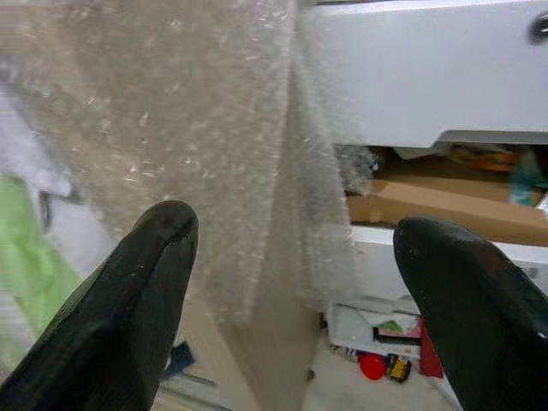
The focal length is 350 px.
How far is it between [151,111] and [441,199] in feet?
1.304

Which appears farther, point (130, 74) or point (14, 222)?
point (14, 222)

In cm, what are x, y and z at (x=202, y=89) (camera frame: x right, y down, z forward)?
(-3.6, -5.7, 17.1)

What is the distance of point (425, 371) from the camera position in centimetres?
73.3

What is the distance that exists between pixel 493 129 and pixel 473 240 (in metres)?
0.326

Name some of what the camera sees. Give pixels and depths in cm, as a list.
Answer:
- bubble wrap (215,128): 18.6 cm

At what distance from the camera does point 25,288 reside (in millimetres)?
572

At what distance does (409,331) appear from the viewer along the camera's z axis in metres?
0.756

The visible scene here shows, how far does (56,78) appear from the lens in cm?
13.0

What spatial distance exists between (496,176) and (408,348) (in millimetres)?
462

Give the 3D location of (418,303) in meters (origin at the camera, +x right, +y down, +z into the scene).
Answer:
(0.038, 0.026, 0.093)

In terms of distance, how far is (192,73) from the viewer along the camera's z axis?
6.45 inches

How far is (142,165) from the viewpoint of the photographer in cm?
16.5

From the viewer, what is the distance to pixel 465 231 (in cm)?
8.2

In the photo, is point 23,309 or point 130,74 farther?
point 23,309

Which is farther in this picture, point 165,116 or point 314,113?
point 314,113

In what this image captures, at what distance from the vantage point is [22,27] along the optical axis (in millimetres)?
118

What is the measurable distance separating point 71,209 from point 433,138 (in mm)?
417
